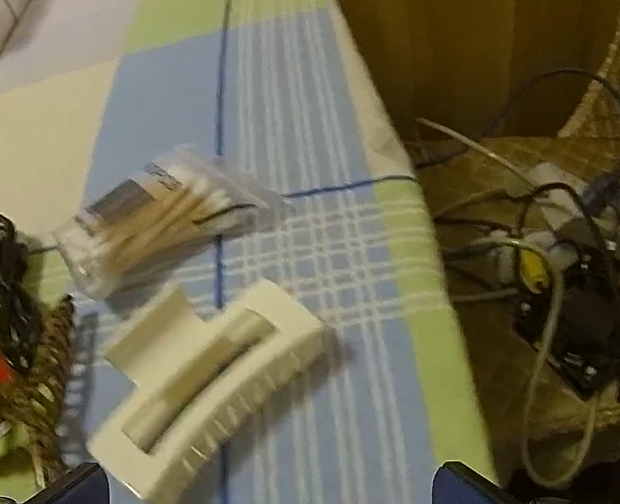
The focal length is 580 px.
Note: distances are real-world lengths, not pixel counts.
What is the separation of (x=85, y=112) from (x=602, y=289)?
0.47 m

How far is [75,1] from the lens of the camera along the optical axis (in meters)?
0.46

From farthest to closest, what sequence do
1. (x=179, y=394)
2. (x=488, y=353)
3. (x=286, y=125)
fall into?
(x=488, y=353)
(x=286, y=125)
(x=179, y=394)

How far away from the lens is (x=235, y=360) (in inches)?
7.47

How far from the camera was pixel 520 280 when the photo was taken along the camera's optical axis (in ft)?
1.77

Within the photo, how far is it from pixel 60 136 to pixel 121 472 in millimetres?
230

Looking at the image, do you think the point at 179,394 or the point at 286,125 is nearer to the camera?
the point at 179,394

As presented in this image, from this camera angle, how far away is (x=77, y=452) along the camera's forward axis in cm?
19.5

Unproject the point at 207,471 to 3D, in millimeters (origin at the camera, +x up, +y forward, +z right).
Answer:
(-72, 185, -33)

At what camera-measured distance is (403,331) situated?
210 mm

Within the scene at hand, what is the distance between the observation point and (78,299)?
0.24 m

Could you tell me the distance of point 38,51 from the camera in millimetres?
409

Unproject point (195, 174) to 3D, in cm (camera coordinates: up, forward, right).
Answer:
(3.3, 24.9, -4.8)

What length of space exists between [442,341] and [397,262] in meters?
0.04

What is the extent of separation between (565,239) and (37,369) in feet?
1.54

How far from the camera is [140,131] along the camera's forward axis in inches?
12.34

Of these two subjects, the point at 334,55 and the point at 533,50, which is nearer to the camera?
the point at 334,55

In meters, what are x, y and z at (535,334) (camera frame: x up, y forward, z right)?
(-0.072, 0.523, 0.210)

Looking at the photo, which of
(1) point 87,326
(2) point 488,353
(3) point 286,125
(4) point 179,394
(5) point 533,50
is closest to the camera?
(4) point 179,394

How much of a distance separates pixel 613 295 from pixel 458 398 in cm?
39.1

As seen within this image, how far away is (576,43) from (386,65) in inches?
10.24

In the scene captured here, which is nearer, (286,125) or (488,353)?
(286,125)

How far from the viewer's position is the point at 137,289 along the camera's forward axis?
24.0 cm
